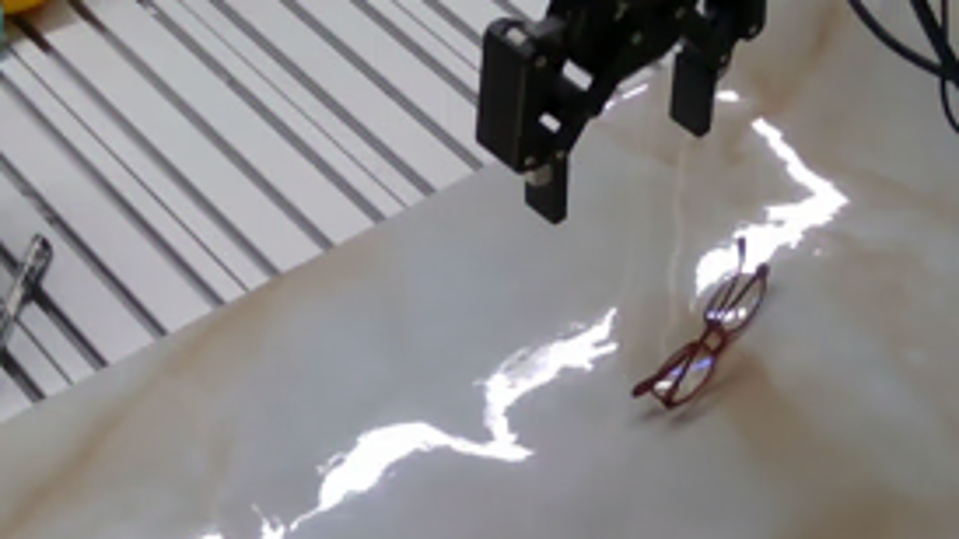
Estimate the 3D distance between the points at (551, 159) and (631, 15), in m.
0.07
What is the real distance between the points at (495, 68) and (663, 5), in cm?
7.9
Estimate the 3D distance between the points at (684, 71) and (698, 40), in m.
0.05
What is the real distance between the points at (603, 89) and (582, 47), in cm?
2.2
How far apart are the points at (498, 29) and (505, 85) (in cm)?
2.3
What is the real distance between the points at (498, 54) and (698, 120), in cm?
13.9
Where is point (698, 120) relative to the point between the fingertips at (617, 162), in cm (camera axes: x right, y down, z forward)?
3.8, -2.2, 0.9
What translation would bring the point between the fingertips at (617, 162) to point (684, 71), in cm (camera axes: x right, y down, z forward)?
3.1, -4.2, -0.1
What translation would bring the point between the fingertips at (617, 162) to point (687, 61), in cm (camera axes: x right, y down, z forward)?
3.2, -4.5, -0.7
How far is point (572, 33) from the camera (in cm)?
65.5
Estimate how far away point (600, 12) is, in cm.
65.5
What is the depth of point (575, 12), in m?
0.65
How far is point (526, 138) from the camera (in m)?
0.67
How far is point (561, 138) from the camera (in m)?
0.69
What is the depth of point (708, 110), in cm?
75.3
